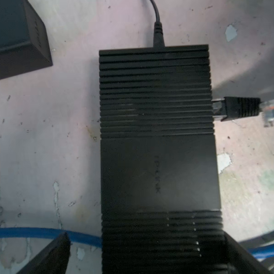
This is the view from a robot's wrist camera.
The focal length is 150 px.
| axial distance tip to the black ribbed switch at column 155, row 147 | 16 mm |
